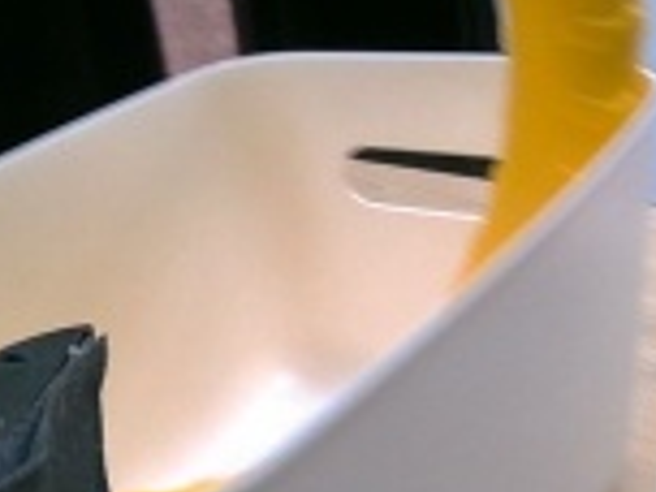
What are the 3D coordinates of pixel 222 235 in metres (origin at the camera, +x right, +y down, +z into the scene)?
(-0.046, -0.004, 0.405)

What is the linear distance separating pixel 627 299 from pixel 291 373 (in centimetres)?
17.1

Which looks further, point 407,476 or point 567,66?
point 567,66

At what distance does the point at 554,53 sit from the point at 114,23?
1.34 m

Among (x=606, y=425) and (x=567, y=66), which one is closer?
(x=567, y=66)

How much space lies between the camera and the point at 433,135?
364mm

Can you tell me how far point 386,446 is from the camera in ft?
0.59

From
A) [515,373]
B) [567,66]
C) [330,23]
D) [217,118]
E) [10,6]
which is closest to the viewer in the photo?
[515,373]

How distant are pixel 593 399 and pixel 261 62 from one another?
192 mm

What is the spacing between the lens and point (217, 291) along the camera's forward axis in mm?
406

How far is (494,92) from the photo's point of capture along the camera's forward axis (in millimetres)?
346

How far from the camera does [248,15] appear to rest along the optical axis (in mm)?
1529

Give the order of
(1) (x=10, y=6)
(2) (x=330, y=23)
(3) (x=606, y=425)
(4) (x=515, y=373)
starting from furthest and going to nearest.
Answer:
(2) (x=330, y=23), (1) (x=10, y=6), (3) (x=606, y=425), (4) (x=515, y=373)

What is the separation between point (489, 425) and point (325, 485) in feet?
0.23

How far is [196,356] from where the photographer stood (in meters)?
0.40

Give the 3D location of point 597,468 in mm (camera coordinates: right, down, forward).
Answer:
(92, 76, 315)

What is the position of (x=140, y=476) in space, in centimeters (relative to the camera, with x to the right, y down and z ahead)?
(-7.6, 9.3, 36.9)

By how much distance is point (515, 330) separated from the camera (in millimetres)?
224

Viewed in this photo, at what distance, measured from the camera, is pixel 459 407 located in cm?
20.5

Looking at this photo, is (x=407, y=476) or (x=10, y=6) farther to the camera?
(x=10, y=6)

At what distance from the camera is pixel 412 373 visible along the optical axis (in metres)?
0.18
